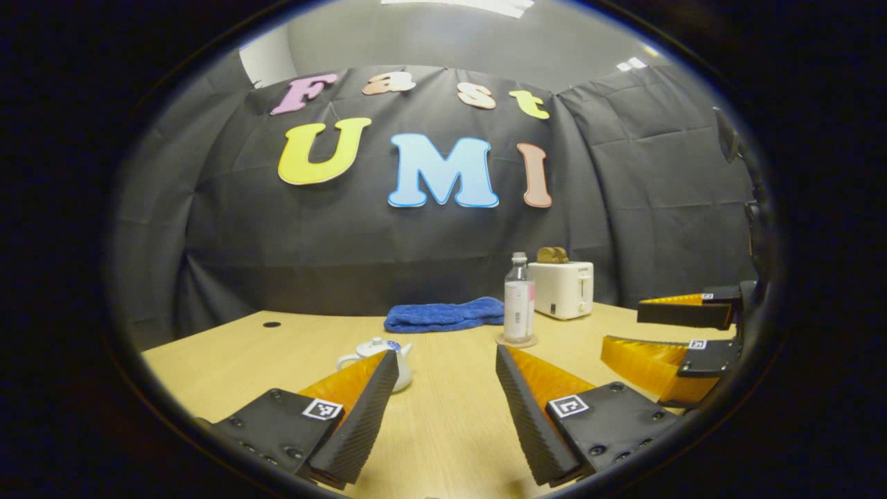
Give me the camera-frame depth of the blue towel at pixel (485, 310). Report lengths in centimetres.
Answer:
Approximately 60.9 centimeters.
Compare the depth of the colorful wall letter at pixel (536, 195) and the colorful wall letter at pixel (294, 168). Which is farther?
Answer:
The colorful wall letter at pixel (536, 195).
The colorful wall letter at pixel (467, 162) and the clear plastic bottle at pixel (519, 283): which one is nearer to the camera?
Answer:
The clear plastic bottle.
